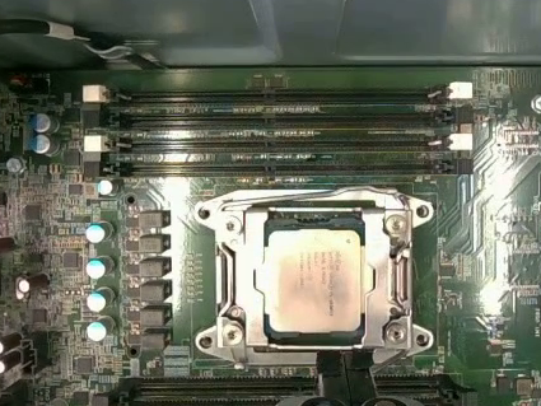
Input: What's the 3D distance the green board at (518, 252) to the surface at (276, 149)?
Output: 114 mm
Input: Quick one: depth of the green board at (518, 252)?
Output: 213 mm
Input: Determine whether the surface at (183, 141) is positioned at a distance of less than 400 mm from the camera.
Output: yes
Input: I need to know: is the cpu at (312, 279) over 100 mm from the camera?
Output: yes
Input: Give me the range from the camera to the cover at (236, 279).
Output: 216 mm
Input: Tell me the distance from the viewpoint to the surface at (447, 112).
Output: 199 mm
Input: Estimate depth: the surface at (443, 247).
Output: 215 mm
